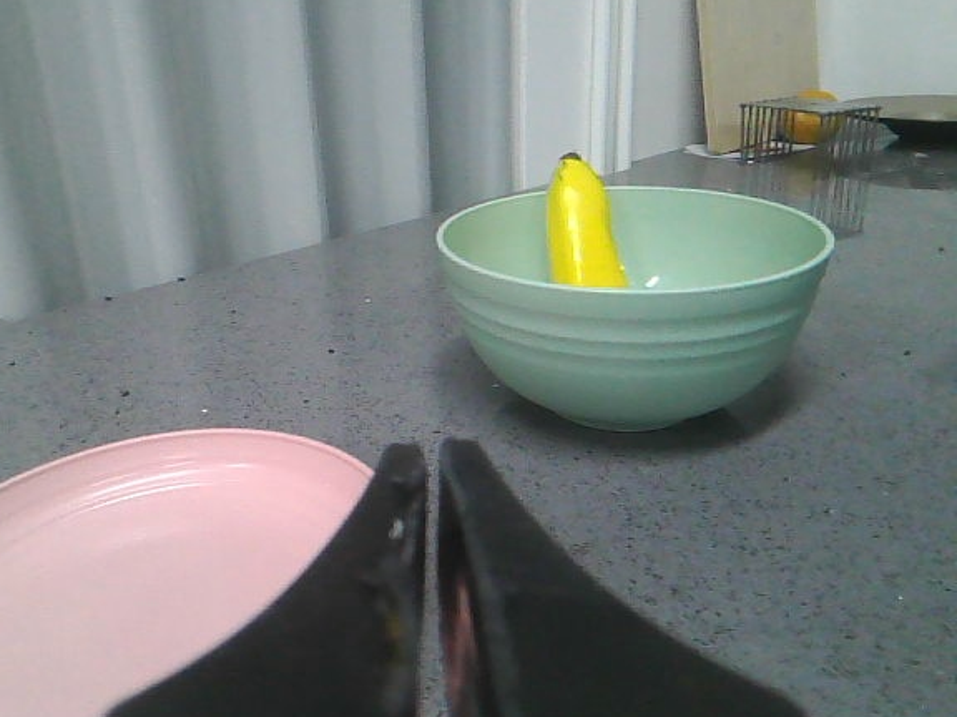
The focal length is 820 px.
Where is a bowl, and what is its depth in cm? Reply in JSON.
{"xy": [663, 349], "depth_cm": 34.7}
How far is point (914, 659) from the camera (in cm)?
28.0
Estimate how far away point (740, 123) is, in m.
1.07
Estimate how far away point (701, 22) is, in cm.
100.8
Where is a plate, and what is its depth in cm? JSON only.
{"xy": [68, 588], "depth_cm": 32.6}
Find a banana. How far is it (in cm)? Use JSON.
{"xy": [582, 248], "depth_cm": 46.6}
